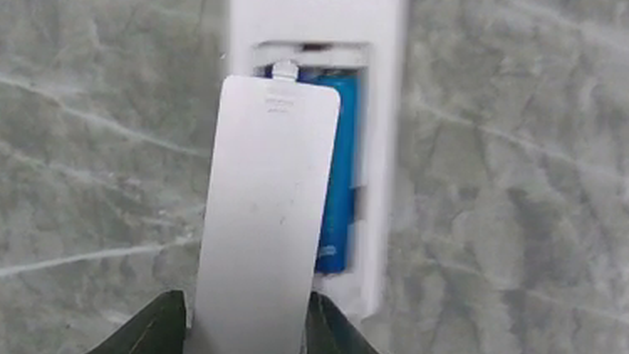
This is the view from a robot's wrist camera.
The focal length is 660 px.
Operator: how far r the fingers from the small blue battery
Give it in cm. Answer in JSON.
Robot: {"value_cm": 2.5}
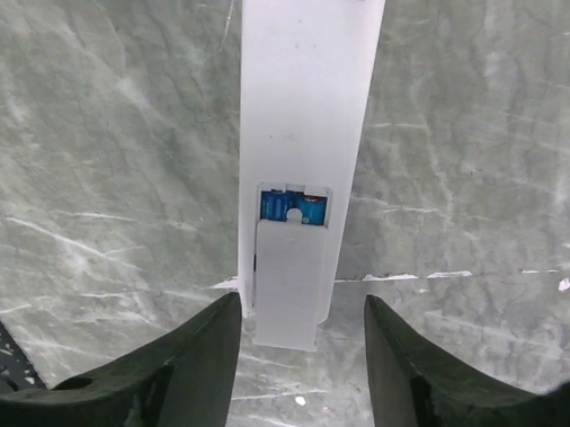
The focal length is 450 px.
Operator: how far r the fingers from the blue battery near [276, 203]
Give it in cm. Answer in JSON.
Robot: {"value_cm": 3.5}
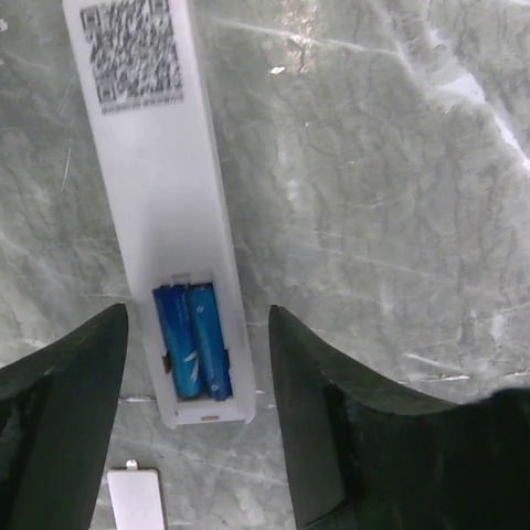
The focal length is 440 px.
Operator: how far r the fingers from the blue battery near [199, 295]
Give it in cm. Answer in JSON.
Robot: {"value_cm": 1.0}
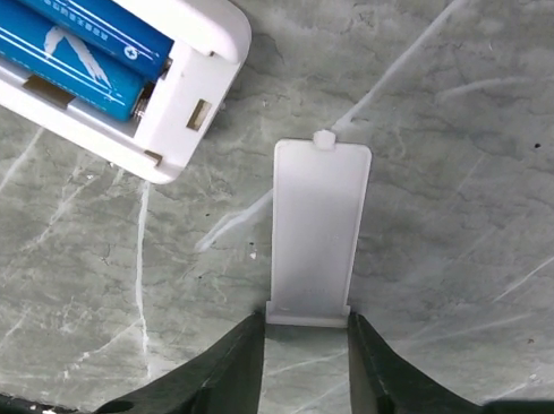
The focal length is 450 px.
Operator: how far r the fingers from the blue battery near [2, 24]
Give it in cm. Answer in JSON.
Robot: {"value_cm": 10.7}
